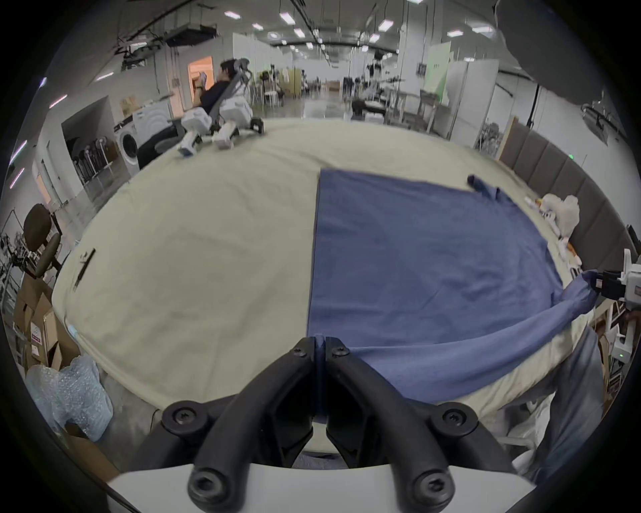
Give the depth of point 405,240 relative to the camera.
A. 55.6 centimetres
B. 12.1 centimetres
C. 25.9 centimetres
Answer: C
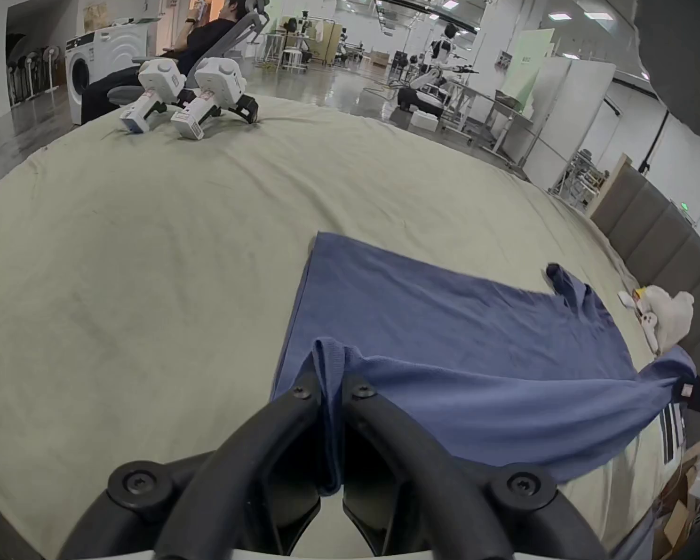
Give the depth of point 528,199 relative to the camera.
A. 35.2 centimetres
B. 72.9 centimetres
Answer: B
